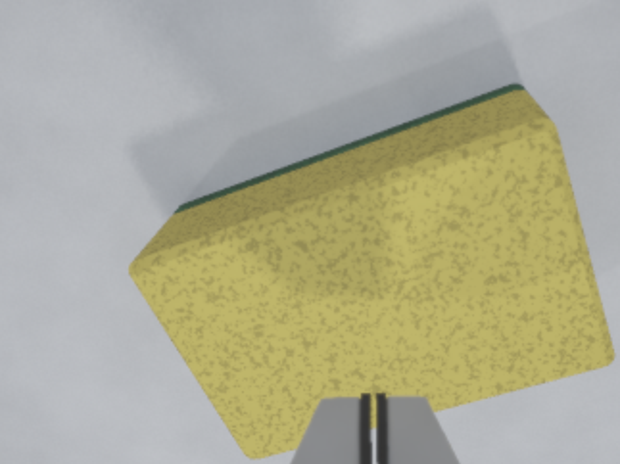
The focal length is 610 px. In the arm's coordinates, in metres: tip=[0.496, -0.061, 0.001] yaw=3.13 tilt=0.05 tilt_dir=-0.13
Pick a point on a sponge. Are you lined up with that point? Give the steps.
Sponge: pixel (384, 273)
Going straight down, the gripper lands at: (379, 330)
Offset right in the picture ≈ 0.002 m
Offset up in the picture ≈ 0.014 m
Picture right, in the arm's axes = (cos(yaw), sin(yaw)) = (cos(3.13), sin(3.13)) = (-1.000, 0.012)
Picture up, in the arm's axes = (-sin(yaw), cos(yaw)) = (-0.012, -1.000)
Move = offset right * picture right + offset up * picture up = 0.002 * (-1.000, 0.012) + 0.014 * (-0.012, -1.000) = (-0.002, -0.014) m
Goal = tip + move = (0.496, -0.061) + (-0.002, -0.014) = (0.494, -0.075) m
Length of the move = sqrt((-0.002)^2 + (-0.014)^2) = 0.014 m
Lined up (within 0.02 m)? 0.014 < 0.02, so yes
